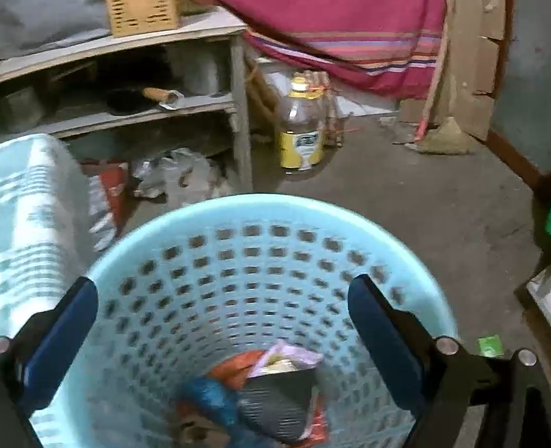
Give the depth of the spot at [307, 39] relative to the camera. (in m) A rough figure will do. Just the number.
1.00

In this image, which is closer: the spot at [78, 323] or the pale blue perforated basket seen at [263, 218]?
spot at [78, 323]

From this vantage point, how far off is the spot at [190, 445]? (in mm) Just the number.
278

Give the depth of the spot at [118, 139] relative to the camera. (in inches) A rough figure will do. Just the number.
35

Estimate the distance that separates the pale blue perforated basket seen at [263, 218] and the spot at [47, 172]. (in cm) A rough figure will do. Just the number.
28

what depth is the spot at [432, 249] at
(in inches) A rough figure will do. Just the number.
36

